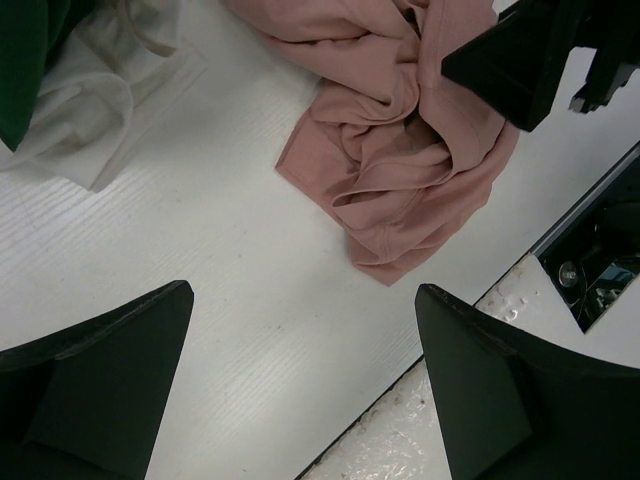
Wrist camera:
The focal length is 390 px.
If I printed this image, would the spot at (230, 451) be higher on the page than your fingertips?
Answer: no
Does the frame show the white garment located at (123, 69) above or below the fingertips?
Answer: above
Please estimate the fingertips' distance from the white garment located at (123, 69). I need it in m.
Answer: 0.237
